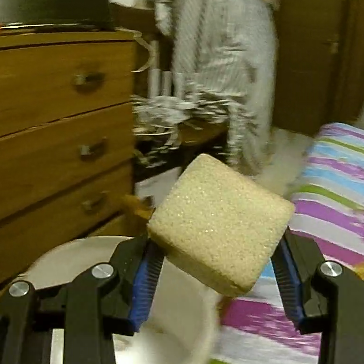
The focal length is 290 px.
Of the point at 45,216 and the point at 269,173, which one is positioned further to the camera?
the point at 269,173

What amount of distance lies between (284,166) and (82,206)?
1.471 m

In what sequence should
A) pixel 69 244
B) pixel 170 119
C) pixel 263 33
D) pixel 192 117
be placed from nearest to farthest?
pixel 69 244 → pixel 170 119 → pixel 192 117 → pixel 263 33

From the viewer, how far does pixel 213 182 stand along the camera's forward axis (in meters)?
0.100

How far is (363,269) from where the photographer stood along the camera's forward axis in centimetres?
35.4

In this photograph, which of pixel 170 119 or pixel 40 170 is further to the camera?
pixel 170 119

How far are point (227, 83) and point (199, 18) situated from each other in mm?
342

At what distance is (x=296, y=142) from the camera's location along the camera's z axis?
2286 mm

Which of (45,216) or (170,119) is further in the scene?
(170,119)

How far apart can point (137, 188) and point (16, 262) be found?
0.488 m

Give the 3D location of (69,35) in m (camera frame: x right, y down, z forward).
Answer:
(-0.265, -0.317, 0.555)

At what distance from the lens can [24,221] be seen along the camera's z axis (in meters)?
0.621

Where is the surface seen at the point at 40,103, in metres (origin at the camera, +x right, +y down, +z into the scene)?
(-0.318, -0.161, 0.566)

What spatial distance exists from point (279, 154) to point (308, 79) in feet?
2.650

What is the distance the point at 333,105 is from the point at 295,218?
198.2cm

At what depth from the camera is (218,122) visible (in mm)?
1243

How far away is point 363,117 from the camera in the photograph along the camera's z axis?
162.5 cm

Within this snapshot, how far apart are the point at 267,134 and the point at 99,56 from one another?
151.0cm

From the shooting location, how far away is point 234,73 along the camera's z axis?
1260 millimetres

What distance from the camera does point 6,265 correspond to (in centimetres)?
59.9

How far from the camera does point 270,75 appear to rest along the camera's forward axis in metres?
1.873

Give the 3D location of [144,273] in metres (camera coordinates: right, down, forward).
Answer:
(-0.012, 0.029, 0.087)

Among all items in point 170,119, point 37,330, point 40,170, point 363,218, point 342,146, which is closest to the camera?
point 37,330
